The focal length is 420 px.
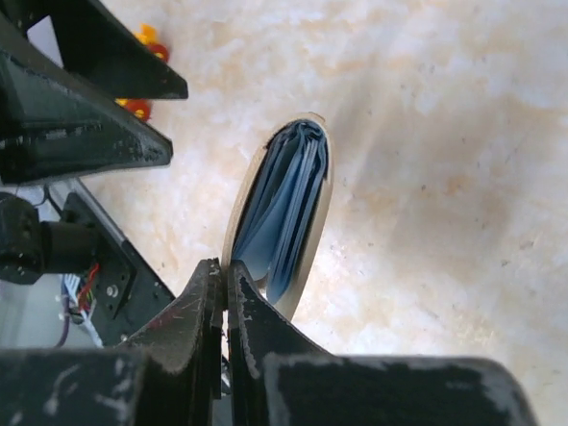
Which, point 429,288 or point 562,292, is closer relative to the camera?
point 562,292

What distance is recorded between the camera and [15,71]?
0.158 meters

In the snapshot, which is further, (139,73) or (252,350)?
(139,73)

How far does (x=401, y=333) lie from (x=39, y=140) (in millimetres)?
228

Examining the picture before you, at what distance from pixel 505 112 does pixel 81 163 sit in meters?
0.226

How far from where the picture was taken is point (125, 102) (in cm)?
43.9

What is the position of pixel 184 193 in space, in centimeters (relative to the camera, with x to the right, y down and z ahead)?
(-10.0, -1.9, 40.5)

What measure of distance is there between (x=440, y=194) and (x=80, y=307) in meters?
0.436

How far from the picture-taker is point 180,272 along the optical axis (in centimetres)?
39.7

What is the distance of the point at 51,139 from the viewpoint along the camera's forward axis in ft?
0.594

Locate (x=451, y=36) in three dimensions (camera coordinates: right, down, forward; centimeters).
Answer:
(10.0, -10.7, 26.1)

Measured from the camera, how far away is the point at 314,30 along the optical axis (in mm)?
325

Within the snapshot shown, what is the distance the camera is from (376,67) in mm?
290

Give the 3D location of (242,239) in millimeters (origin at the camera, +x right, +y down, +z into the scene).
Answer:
(-15, 9, 146)

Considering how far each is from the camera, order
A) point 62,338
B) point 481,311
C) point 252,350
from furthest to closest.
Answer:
point 62,338, point 481,311, point 252,350

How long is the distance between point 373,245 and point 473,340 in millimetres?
78

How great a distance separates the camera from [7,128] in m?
0.174

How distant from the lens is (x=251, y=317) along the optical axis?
0.091 m

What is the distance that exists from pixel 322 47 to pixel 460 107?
4.58 inches

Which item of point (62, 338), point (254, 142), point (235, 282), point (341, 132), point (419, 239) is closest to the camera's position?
point (235, 282)

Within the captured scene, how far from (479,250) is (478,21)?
0.132 m

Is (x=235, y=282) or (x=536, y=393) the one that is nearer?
(x=235, y=282)

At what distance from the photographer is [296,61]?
332 mm
